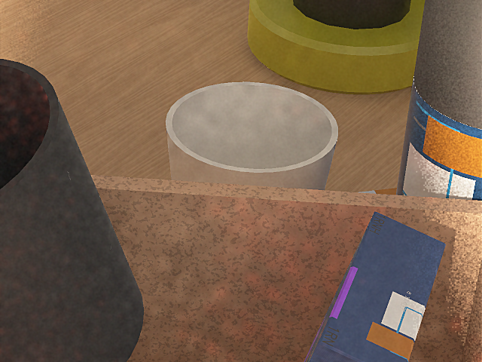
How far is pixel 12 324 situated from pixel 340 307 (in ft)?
0.364

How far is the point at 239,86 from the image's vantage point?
0.641 meters

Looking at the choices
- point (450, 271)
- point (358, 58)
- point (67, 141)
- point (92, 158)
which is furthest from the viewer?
point (358, 58)

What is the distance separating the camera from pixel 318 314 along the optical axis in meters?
0.569

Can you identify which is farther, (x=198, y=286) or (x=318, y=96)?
(x=318, y=96)

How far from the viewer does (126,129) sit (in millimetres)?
803

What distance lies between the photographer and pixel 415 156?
1.857 ft

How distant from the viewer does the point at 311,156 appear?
25.12 inches

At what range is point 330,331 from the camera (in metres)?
0.437

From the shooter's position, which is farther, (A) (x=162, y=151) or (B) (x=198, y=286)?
(A) (x=162, y=151)

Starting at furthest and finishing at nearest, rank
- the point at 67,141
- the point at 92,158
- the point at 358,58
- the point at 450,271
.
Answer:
the point at 358,58 → the point at 92,158 → the point at 450,271 → the point at 67,141

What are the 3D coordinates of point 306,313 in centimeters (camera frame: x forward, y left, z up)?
(56.9, -2.8, -5.7)

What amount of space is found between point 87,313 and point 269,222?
11.9 centimetres

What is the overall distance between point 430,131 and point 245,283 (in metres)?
0.102

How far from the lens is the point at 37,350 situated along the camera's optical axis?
440 millimetres

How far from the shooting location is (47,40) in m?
0.893

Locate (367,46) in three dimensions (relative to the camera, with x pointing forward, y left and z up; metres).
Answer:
(0.837, -0.080, 0.086)

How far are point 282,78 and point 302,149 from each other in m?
0.230

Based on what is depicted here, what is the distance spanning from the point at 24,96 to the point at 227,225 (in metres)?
0.122

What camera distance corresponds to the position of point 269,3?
880mm

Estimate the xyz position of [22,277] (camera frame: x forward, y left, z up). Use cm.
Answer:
(42.0, 7.0, -3.1)

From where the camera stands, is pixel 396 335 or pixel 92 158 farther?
pixel 92 158

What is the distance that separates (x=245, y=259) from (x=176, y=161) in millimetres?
69
